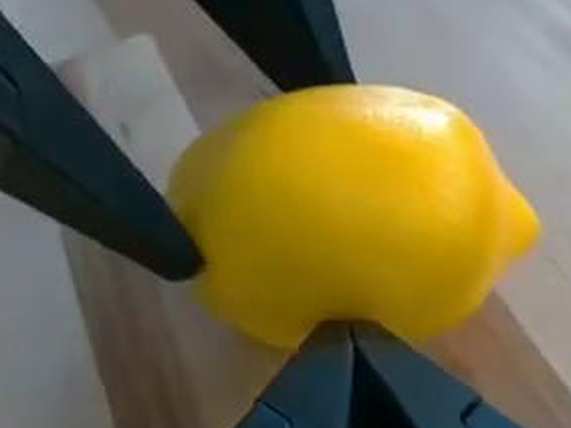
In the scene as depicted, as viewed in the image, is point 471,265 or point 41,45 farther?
point 41,45

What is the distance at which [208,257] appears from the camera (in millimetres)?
113

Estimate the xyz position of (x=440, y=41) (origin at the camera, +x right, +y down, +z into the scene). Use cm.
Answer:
(4.8, -5.3, 20.1)

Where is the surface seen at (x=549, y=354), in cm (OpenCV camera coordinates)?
(5.6, 3.0, 13.7)

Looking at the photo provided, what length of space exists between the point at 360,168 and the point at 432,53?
0.107 metres

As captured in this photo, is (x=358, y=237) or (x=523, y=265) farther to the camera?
(x=523, y=265)

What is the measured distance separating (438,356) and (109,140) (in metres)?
0.082

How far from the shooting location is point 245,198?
0.108 meters

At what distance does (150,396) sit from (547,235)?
99 millimetres

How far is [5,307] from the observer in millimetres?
158

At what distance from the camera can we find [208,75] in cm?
20.3

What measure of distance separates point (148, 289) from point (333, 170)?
7.0cm

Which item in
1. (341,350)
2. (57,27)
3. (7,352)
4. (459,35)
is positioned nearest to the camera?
(341,350)

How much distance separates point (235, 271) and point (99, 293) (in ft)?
0.198

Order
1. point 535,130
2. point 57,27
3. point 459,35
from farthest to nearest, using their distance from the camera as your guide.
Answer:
point 57,27 → point 459,35 → point 535,130

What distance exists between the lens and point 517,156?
17.1cm

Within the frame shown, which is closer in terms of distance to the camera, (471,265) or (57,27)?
(471,265)

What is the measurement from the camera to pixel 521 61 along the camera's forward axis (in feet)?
0.632

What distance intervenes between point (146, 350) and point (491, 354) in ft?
0.248

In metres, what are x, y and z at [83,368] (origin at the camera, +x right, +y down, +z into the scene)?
(-0.045, 0.035, 0.146)

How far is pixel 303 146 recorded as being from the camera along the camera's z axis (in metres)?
0.108

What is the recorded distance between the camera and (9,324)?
0.508 ft

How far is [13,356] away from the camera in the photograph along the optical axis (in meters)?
0.149
